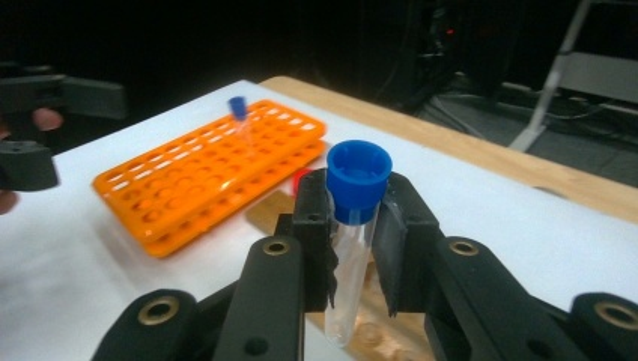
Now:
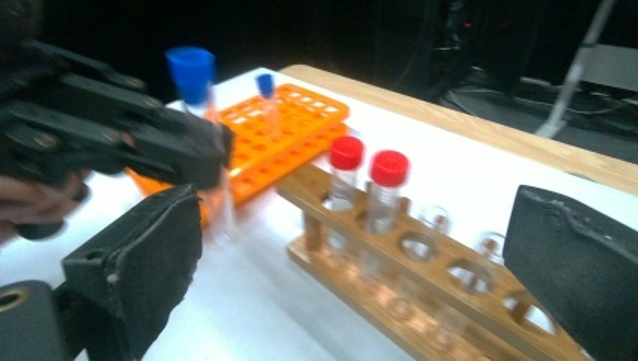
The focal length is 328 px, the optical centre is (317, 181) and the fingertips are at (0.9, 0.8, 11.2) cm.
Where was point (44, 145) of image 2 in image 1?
out of view
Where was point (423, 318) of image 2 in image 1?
[391, 342]
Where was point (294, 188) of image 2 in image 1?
[263, 216]
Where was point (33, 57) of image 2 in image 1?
out of view
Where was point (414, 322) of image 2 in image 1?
[382, 347]
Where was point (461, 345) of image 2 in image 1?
out of view
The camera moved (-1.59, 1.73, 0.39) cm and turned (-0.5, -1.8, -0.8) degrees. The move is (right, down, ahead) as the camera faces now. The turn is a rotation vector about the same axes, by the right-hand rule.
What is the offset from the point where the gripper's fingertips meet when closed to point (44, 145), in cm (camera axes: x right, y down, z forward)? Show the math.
Same point in image 1: out of view, so can't triangulate
Depth by eye ≈ 12.4 cm
Right of the camera ≈ -10.5 cm
Down from the camera ≈ -1.4 cm
From the fingertips = (right, down, depth) − fingertips = (-10.5, -1.4, 12.4) − (0.9, 0.8, 11.2) = (-11.4, -2.2, 1.2) cm
Would closing now pinch that exact spot? no
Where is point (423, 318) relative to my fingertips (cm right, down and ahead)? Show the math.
Same point in image 1: (391, 342)
Lens distortion: small
Without the rotation = (391, 342) rotated by (0.5, 1.8, 0.8) degrees = (399, 341)
Shift in x = 399 − 423 = -24 px
Pixels from centre = 399 − 317 = 82 px
Depth = (focal length × move right − pixels from centre × move ahead) ÷ shift = (328 × (-1.59) − 82 × 0.39) ÷ (-24) = (-521.52 − 31.98) ÷ (-24) = -553.5 ÷ (-24) = 23.1 cm
Right of the camera = (x − centre x) × depth ÷ focal length = (423 − 317) × 23.1 ÷ 328 = 7.5 cm
Down from the camera = (y − centre y) × depth ÷ focal length = (318 − 181) × 23.1 ÷ 328 = 9.6 cm
From the fingertips = (right, down, depth) − fingertips = (7.5, 9.6, 23.1) − (0.9, 0.8, 11.2) = (6.6, 8.8, 11.9) cm
Would closing now pinch that exact spot? no
